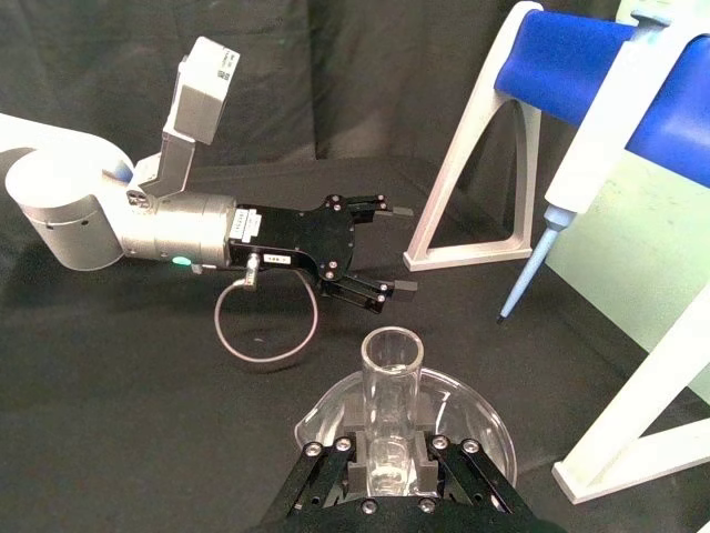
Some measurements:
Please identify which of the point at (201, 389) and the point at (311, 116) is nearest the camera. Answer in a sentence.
Between the point at (201, 389) and the point at (311, 116), the lens is nearest to the point at (201, 389).
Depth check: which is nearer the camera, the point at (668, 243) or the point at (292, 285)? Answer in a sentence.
The point at (668, 243) and the point at (292, 285) differ in depth, and the closer of them is the point at (292, 285).
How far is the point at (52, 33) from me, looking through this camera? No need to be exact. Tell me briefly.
The point at (52, 33) is at a depth of 23 in.
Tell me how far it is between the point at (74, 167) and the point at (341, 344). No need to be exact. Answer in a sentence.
The direct distance between the point at (74, 167) and the point at (341, 344) works out to 10 in.
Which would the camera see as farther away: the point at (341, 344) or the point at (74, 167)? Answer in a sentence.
Of the point at (341, 344) and the point at (74, 167), the more distant from the viewpoint is the point at (341, 344).
